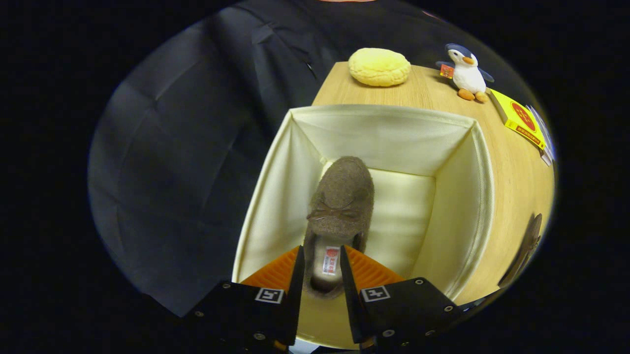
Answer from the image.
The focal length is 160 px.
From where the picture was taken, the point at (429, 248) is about 0.180 m away.
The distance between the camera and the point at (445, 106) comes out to 0.266 m.
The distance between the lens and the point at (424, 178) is 0.246 m.
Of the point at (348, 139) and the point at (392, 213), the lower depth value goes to the point at (348, 139).
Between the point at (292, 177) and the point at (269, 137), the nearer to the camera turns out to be the point at (292, 177).
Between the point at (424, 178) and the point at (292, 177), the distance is 0.225 m.
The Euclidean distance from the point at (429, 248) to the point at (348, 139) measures 0.217 m.
